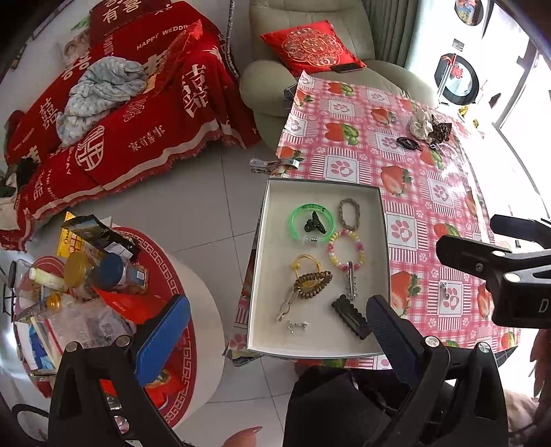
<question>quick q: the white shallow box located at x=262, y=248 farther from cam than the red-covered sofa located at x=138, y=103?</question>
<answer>No</answer>
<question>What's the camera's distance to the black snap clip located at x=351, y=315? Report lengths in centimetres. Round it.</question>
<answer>30 centimetres</answer>
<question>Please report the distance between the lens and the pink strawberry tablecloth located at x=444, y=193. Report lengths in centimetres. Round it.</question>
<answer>39 centimetres</answer>
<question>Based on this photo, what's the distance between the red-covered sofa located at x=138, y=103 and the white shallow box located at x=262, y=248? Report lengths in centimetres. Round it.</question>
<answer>109 centimetres</answer>
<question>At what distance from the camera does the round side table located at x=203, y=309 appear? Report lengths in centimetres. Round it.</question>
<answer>63 centimetres</answer>
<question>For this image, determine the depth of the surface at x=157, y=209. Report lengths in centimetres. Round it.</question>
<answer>105 centimetres</answer>
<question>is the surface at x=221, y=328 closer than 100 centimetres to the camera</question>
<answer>Yes</answer>
